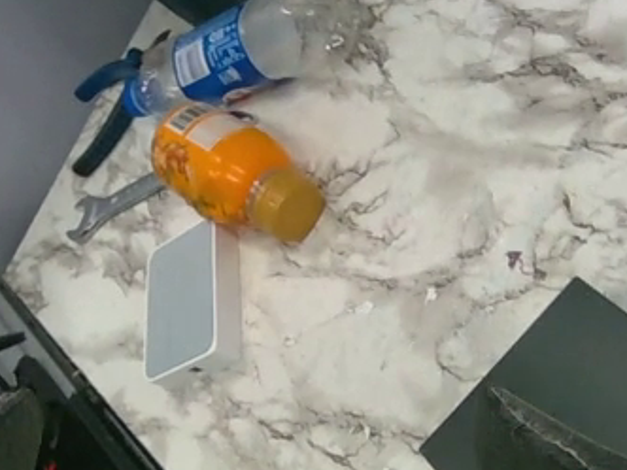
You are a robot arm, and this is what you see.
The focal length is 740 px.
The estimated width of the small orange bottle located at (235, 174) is 6.4 cm.
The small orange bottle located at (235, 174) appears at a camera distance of 44.1 cm.
